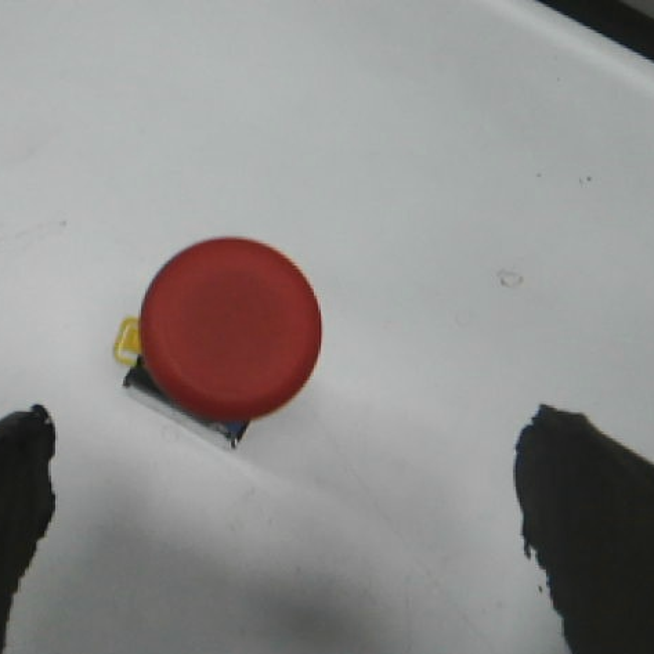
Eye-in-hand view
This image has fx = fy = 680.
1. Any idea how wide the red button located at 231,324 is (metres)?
0.037 m.
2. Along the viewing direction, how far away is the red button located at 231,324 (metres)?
0.139 m.
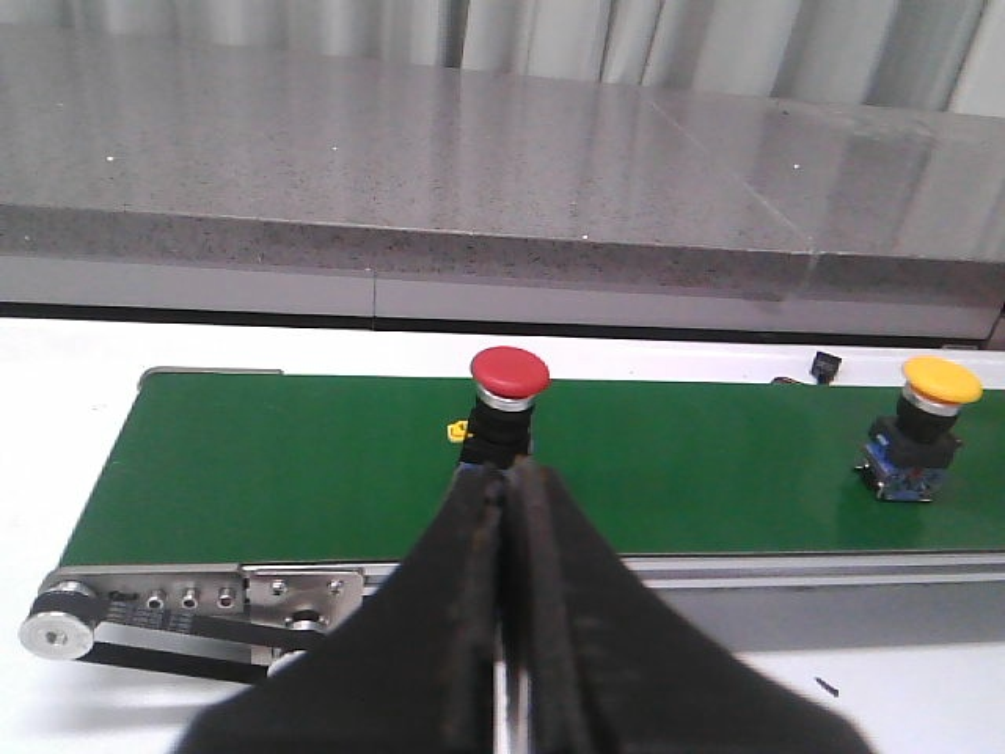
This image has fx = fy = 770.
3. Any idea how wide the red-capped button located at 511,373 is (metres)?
0.037 m.
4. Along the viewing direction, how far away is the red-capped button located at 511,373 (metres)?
0.361 m.
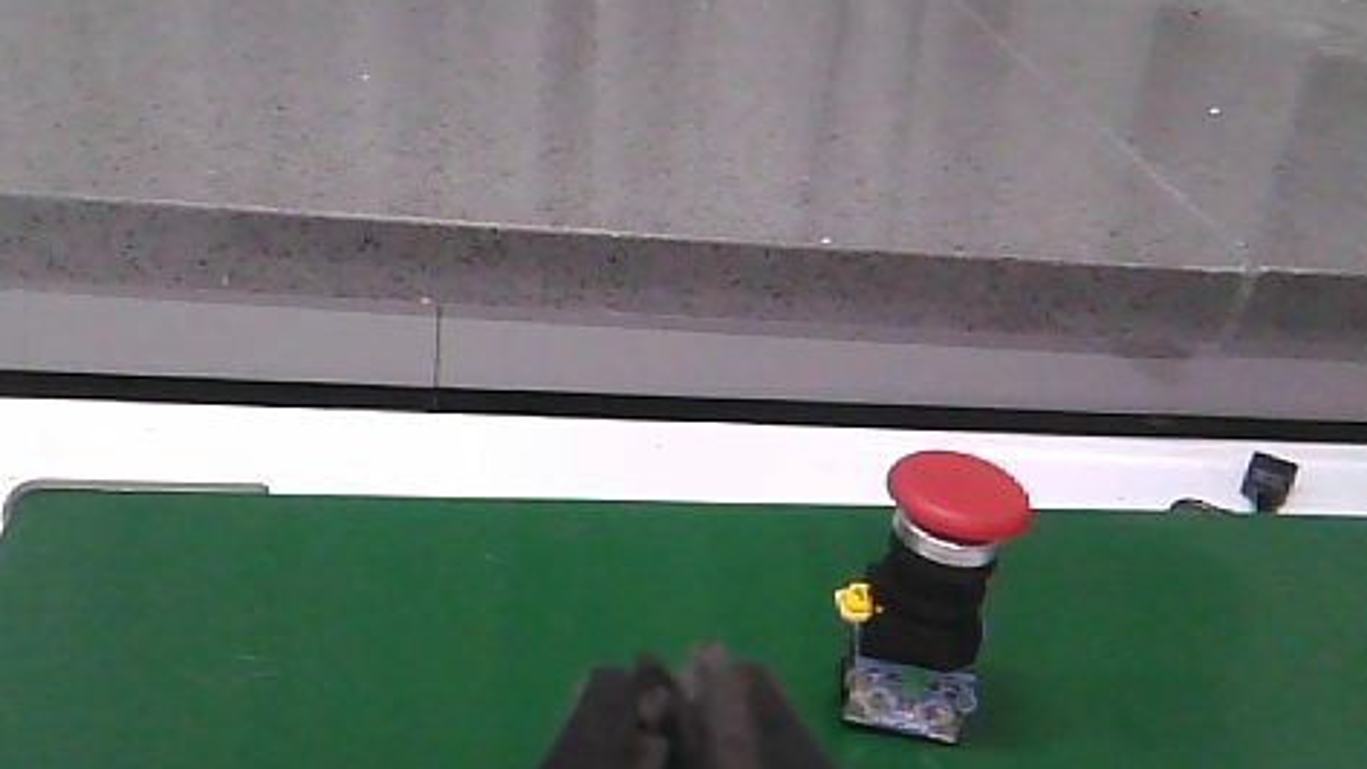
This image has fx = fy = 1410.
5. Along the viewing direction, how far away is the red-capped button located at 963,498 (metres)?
0.375 m.
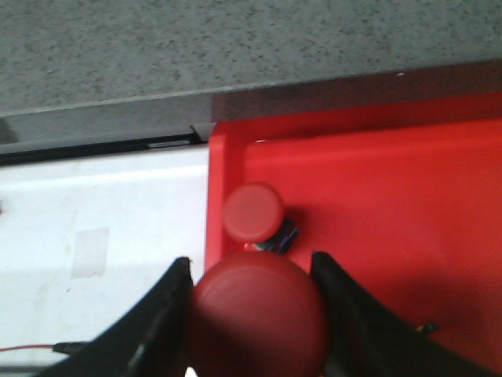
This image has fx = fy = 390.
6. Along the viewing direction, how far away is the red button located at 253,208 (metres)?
0.243 m.
